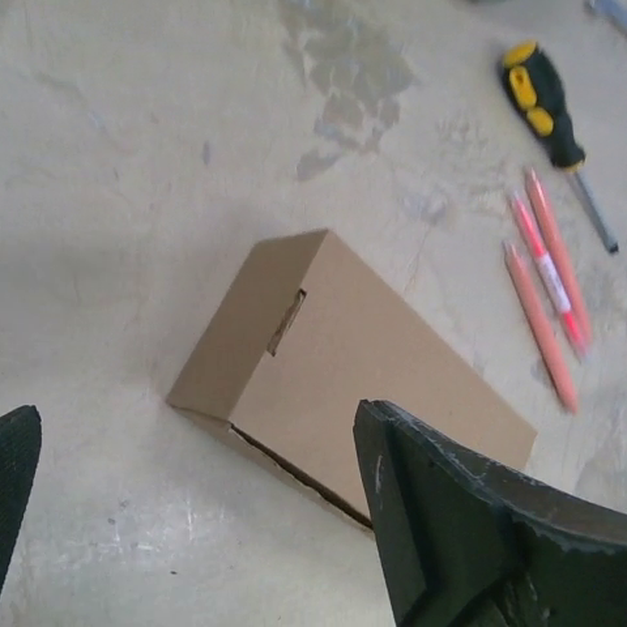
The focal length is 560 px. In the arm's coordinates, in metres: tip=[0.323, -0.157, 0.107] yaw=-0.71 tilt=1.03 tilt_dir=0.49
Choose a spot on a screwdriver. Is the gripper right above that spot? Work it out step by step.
Screwdriver: at (529, 75)
Going straight down, the gripper lands at: (93, 393)
Error right in the picture ≈ 0.274 m
Error up in the picture ≈ 0.201 m
Picture right, in the arm's axes = (cos(yaw), sin(yaw)) = (cos(-0.71), sin(-0.71)) = (0.758, -0.652)
Picture up, in the arm's axes = (-sin(yaw), cos(yaw)) = (0.652, 0.758)
Move = error right · picture right + error up · picture up = 0.274 · (0.758, -0.652) + 0.201 · (0.652, 0.758) = (0.339, -0.026) m
New position = tip + move = (0.323, -0.157) + (0.339, -0.026) = (0.662, -0.183) m
Distance to move = √(0.339² + (-0.026)²) = 0.340 m
Lined up (within 0.02 m)? 0.340 ≥ 0.02, so no
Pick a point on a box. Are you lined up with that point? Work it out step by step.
Box: at (318, 342)
Going straight down, the gripper lands at: (93, 393)
Error right in the picture ≈ 0.075 m
Error up in the picture ≈ 0.021 m
Picture right, in the arm's axes = (cos(yaw), sin(yaw)) = (cos(-0.71), sin(-0.71)) = (0.758, -0.652)
Picture up, in the arm's axes = (-sin(yaw), cos(yaw)) = (0.652, 0.758)
Move = error right · picture right + error up · picture up = 0.075 · (0.758, -0.652) + 0.021 · (0.652, 0.758) = (0.071, -0.033) m
New position = tip + move = (0.323, -0.157) + (0.071, -0.033) = (0.394, -0.190) m
Distance to move = √(0.071² + (-0.033)²) = 0.078 m
Lined up (within 0.02 m)? 0.078 ≥ 0.02, so no
